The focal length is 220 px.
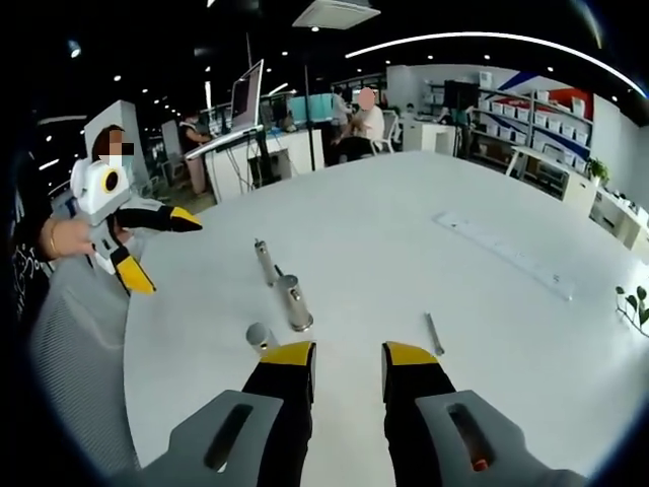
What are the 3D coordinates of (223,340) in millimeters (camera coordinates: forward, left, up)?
(202, 129, -104)

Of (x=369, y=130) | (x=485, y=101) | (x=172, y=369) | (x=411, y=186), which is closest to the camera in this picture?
(x=172, y=369)

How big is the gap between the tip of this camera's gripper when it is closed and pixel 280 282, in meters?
0.09

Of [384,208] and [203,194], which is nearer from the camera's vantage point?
[384,208]

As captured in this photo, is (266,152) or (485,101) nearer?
(266,152)

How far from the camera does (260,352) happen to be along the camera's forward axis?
0.14 metres

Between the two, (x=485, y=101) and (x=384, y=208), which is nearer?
(x=384, y=208)

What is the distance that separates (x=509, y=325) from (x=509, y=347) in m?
0.03

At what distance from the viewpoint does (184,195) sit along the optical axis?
3138 millimetres

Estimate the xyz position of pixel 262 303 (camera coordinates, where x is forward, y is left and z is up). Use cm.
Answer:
(24.6, 9.3, -6.8)

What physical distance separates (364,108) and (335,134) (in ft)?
1.83

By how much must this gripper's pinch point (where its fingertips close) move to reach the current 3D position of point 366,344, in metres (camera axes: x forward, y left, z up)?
(0.070, -0.024, -0.033)

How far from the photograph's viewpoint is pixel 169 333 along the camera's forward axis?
20.2 centimetres

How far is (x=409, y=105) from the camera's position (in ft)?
14.74

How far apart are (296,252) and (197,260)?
0.627 ft

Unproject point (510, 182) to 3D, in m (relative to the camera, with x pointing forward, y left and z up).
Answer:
(0.580, -0.637, 0.244)

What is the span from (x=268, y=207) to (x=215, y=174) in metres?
1.57

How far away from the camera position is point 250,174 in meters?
1.86

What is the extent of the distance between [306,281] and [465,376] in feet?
0.71

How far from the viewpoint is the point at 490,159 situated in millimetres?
3683

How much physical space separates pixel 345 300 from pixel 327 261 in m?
0.08

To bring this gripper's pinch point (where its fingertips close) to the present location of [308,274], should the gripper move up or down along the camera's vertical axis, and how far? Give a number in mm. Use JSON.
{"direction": "up", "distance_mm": 27}

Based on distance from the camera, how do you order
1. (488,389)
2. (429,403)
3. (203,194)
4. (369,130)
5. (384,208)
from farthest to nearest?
1. (203,194)
2. (369,130)
3. (384,208)
4. (488,389)
5. (429,403)

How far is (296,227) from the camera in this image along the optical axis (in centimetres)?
38.7

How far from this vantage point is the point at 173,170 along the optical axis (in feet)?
10.63

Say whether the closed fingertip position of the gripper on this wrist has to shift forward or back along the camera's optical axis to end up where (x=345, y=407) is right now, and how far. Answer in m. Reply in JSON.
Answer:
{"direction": "forward", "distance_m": 0.020}

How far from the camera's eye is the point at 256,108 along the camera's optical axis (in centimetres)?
54.9
